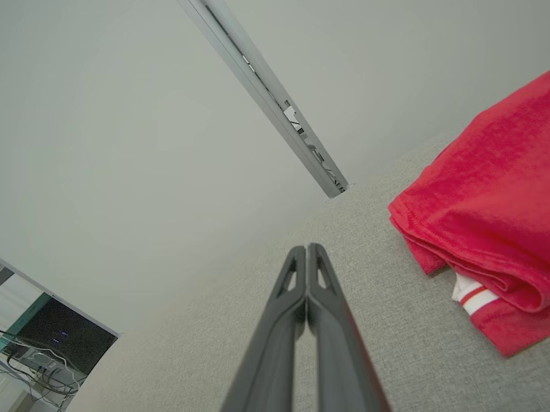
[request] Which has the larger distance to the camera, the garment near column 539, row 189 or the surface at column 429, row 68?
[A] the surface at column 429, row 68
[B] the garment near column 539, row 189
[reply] [A] the surface at column 429, row 68
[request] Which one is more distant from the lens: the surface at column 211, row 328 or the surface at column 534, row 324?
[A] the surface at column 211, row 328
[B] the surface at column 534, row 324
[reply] [A] the surface at column 211, row 328
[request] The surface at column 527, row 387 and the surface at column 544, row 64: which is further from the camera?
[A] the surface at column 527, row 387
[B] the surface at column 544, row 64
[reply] [B] the surface at column 544, row 64
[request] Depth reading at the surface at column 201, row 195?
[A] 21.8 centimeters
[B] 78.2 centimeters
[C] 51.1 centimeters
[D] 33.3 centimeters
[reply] [B] 78.2 centimeters
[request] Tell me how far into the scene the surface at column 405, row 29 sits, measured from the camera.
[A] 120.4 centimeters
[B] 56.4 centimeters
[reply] [B] 56.4 centimeters
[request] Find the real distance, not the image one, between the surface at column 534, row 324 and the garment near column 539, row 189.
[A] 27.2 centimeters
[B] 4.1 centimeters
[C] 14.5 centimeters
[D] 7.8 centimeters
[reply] [D] 7.8 centimeters
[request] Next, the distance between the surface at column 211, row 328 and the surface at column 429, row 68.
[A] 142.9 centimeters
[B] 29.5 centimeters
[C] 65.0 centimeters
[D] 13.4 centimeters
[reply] [C] 65.0 centimeters
